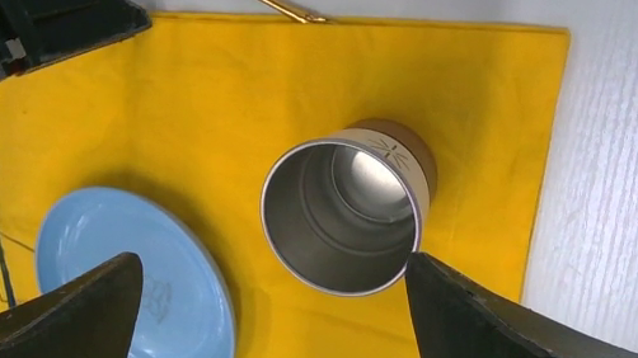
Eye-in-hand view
1. Which way, left or right, should you tell someone standing behind the camera and facing the same way to turn so the plate @ (x=151, y=319) is straight ahead?
left
2. Would the plate @ (x=151, y=319) be cut away before the middle if you cropped the photo bit by bit from its left side?
yes
